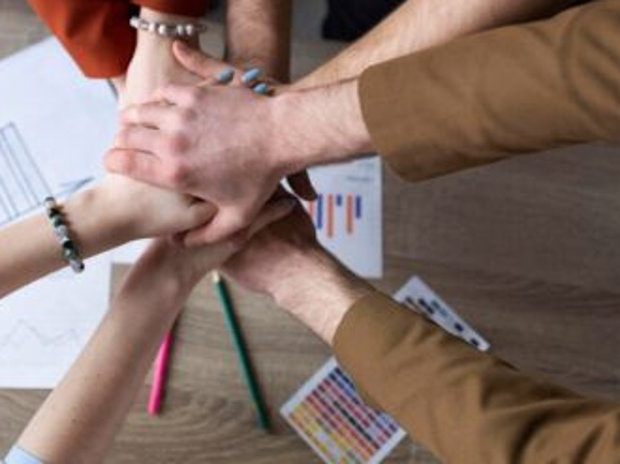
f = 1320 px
What is the true length of the silver beaded bracelet @ <168, 29>, not its size in pixels? Use a full sentence.
Lengthwise, the silver beaded bracelet @ <168, 29> comes in at around 6.9 cm.

Distance, the green pencil @ <241, 352> to the silver beaded bracelet @ <168, 29>? Use a full sentence.
The actual distance between the green pencil @ <241, 352> and the silver beaded bracelet @ <168, 29> is close to 29.8 cm.

